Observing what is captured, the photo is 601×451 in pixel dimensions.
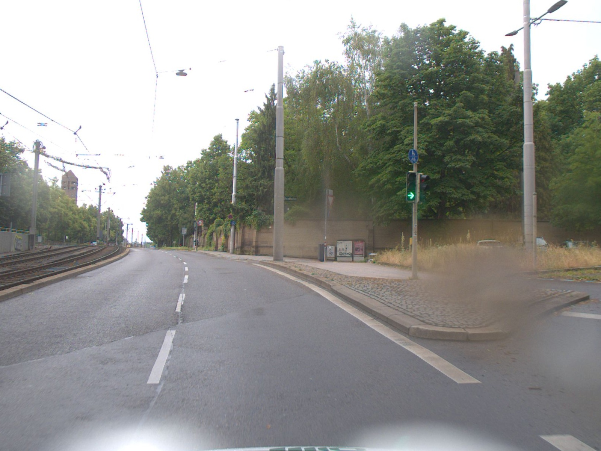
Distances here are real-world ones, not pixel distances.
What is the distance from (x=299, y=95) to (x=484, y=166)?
14.3 meters

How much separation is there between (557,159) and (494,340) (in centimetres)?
4944

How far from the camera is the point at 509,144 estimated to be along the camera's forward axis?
39.0 meters

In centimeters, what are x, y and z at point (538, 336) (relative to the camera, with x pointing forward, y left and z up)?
(827, -321, -143)

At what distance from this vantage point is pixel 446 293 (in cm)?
1190

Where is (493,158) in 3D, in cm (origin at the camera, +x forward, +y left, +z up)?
(3921, -1234, 412)

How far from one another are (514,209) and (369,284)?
40031mm

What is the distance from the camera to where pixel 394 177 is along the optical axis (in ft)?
127

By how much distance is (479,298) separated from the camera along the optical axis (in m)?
11.0

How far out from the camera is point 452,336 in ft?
26.4

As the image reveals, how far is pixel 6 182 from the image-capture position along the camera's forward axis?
65.3 meters

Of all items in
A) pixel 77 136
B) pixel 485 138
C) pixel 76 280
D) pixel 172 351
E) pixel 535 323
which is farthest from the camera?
pixel 485 138

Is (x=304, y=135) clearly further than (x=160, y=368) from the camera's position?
Yes

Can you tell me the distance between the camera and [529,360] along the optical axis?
6.97 m

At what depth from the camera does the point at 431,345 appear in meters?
7.82

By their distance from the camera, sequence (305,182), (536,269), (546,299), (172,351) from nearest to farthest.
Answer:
(172,351) → (546,299) → (536,269) → (305,182)

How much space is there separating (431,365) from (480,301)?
14.0 ft

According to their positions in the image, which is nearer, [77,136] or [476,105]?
[77,136]

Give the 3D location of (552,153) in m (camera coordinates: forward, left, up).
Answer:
(52.95, -21.80, 5.93)

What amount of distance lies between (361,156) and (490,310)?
33808mm

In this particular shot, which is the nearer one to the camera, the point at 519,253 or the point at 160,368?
the point at 160,368

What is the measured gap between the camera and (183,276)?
1796cm

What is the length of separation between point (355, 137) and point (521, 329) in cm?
3594
